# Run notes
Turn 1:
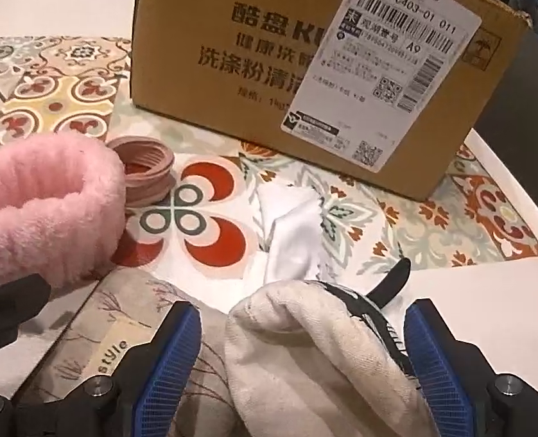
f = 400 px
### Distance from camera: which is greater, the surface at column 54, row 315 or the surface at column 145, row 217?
the surface at column 145, row 217

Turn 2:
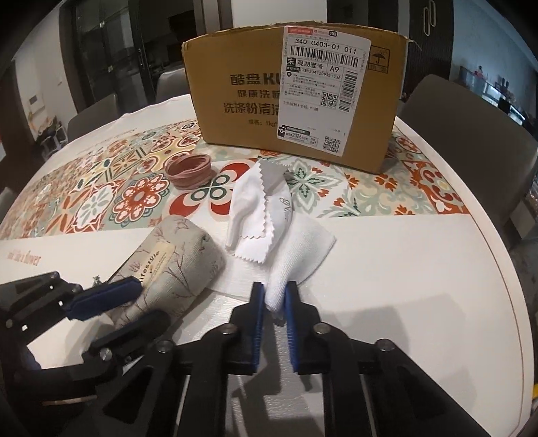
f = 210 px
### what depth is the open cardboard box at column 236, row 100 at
about 20.0 cm

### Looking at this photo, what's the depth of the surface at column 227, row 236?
about 14.5 cm

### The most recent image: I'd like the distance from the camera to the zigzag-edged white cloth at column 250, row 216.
about 14.6 cm

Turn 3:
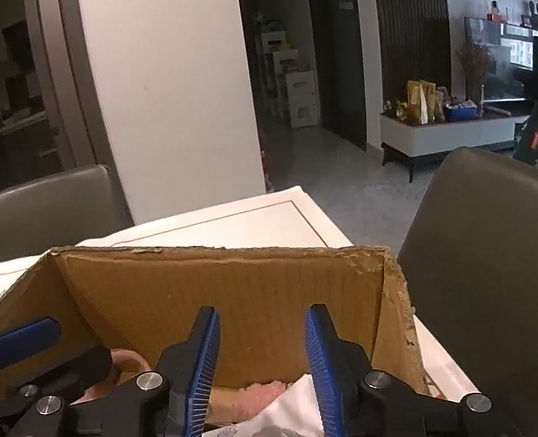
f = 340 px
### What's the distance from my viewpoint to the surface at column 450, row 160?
about 36.9 cm

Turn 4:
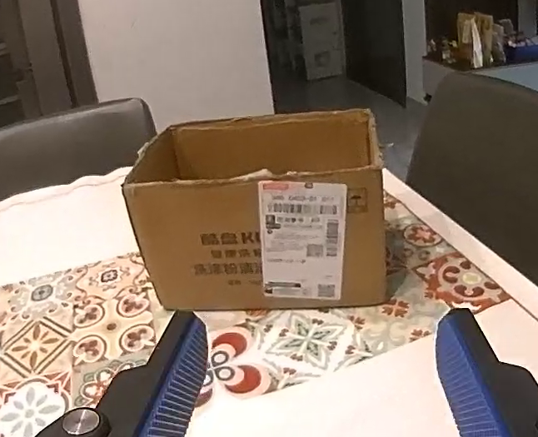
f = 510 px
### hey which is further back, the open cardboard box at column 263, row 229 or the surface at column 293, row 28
the surface at column 293, row 28

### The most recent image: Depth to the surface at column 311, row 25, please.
about 362.1 cm

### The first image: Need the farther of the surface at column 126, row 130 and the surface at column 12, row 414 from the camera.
the surface at column 126, row 130

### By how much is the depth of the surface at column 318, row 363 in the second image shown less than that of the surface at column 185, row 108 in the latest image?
160.9 cm

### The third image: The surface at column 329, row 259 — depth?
about 17.8 cm

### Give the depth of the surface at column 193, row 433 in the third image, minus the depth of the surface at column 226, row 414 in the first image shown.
-5.5 cm

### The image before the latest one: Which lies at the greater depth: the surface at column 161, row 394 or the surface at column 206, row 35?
the surface at column 206, row 35

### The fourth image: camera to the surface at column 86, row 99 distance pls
about 157.3 cm

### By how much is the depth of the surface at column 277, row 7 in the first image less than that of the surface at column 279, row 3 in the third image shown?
311.2 cm

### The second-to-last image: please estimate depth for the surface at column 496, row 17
about 198.9 cm

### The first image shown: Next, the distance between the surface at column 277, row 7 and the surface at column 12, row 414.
about 21.5 cm

